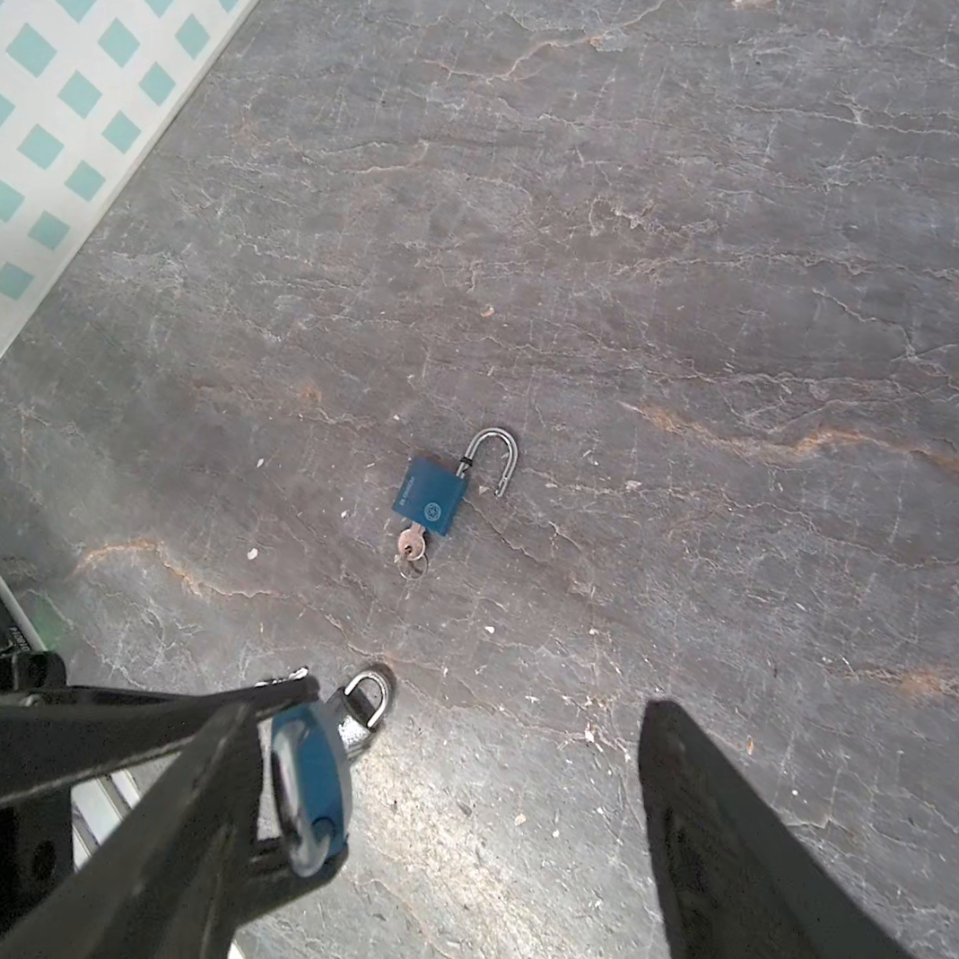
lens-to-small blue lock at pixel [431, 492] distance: 37 centimeters
